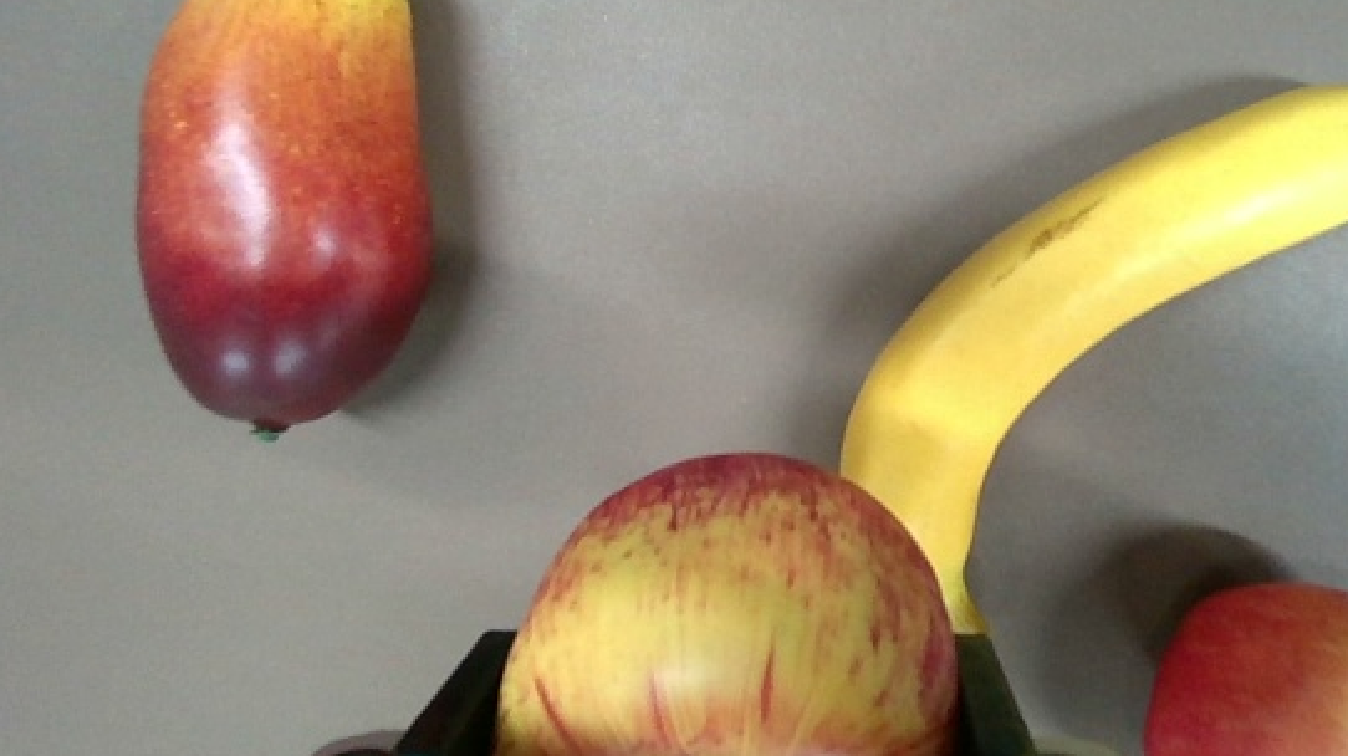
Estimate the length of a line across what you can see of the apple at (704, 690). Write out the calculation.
Real size ≈ 6.0 cm
Opposite edges: (501, 690), (956, 690)
Size in the image = 956 − 501 = 455 px
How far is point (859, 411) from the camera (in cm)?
25.3
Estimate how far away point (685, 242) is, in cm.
27.1
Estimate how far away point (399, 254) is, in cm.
23.5
